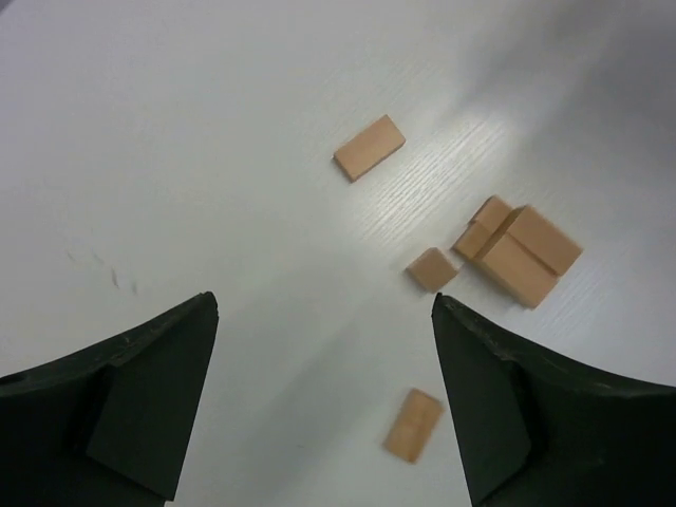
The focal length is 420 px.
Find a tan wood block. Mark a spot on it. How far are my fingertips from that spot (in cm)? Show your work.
Where the fingertips would meet: at (323, 305), depth ≈ 14.9 cm
Tan wood block: at (472, 240), depth ≈ 30.6 cm
Forward = object depth − fingertip depth = 30.6 − 14.9 = 15.7 cm
Right of the fingertips ≈ 10.4 cm
Down from the fingertips ≈ -2.9 cm
Straight-line distance = √(forward² + right² + down²) = √(15.7² + 10.4² + (-2.9)²) = 19.1 cm
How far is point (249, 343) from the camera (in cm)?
32.2
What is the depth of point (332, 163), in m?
0.321
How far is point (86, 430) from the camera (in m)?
0.075
